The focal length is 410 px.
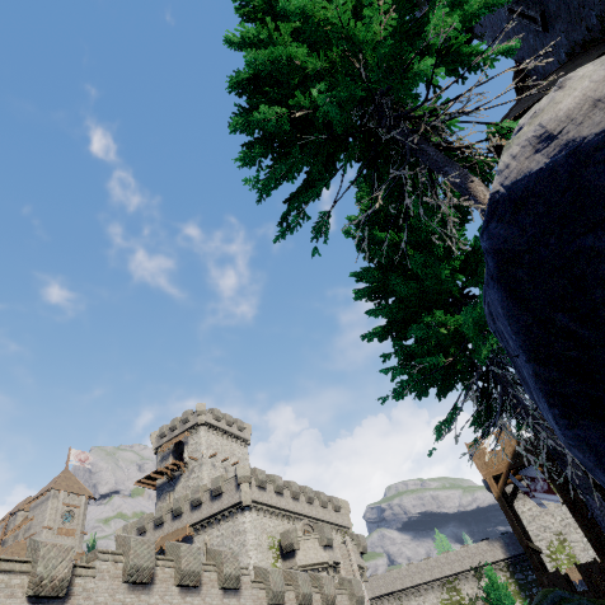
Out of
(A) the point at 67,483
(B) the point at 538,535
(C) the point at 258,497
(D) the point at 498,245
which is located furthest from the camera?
(A) the point at 67,483

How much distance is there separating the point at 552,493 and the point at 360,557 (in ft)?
82.7

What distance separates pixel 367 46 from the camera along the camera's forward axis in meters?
6.00

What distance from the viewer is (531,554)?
22773mm

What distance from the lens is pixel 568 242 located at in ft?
9.28

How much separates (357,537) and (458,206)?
4242 centimetres

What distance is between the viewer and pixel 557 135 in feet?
9.85

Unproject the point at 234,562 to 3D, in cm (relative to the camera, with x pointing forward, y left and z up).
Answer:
(2122, 385, -1465)

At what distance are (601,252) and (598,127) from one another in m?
0.73

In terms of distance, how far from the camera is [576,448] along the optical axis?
363 centimetres

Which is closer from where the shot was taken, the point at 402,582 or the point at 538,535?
the point at 538,535

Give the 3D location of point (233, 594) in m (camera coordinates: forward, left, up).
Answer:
(20.51, 3.82, -16.02)

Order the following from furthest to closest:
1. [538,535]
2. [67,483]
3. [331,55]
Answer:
[67,483] > [538,535] > [331,55]

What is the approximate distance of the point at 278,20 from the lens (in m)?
8.88

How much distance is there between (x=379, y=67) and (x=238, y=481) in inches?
1540

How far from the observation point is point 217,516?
38.1 m

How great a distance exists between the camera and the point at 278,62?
6441 mm

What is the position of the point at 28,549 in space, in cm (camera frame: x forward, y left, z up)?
(1435, 1089, -984)

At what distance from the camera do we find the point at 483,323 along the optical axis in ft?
28.9

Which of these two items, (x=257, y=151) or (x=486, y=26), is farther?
(x=486, y=26)

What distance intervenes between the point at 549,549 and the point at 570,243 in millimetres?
61420

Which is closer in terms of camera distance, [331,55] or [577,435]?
[577,435]

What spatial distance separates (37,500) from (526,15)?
2839 inches
